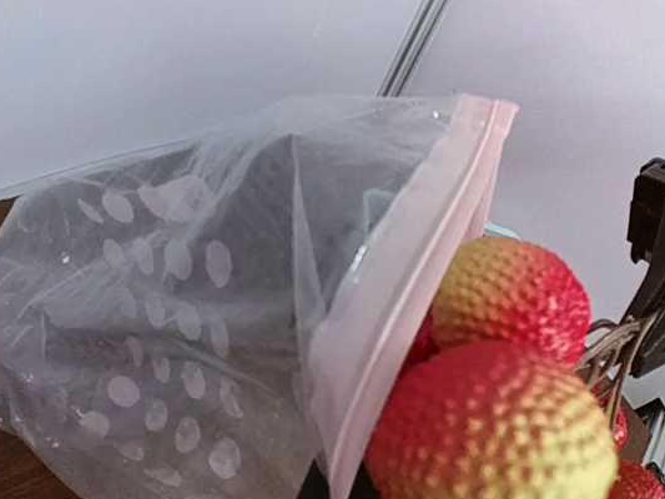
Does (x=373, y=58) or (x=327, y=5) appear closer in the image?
(x=327, y=5)

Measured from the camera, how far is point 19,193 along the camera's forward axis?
38.1cm

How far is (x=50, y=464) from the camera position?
24.5cm

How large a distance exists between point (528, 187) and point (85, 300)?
1.942ft

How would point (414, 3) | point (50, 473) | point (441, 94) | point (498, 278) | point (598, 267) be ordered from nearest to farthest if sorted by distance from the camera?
point (498, 278) → point (50, 473) → point (598, 267) → point (414, 3) → point (441, 94)

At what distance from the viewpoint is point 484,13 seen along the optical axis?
1.800 feet

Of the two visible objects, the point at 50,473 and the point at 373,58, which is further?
the point at 373,58

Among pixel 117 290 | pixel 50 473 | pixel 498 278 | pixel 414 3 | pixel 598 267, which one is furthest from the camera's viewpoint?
pixel 414 3

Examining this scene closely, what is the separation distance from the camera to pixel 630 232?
0.19 meters

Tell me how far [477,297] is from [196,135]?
53.5 centimetres

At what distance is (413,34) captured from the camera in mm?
633

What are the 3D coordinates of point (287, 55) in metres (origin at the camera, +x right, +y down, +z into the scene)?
(-0.061, -0.265, 0.530)

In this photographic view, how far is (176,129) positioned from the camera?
50.9 cm

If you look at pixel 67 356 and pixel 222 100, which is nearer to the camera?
pixel 67 356

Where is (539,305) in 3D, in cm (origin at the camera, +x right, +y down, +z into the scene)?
(3.9, 1.0, 7.2)

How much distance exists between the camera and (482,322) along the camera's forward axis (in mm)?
74

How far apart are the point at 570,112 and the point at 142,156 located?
1.885 ft

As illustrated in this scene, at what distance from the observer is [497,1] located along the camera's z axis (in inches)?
20.70

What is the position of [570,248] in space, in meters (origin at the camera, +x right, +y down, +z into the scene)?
(0.354, -0.001, 0.557)

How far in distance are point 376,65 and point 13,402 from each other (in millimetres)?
673

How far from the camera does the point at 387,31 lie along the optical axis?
1.987ft

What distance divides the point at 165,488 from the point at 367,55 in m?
0.64

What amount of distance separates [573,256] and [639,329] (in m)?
0.50
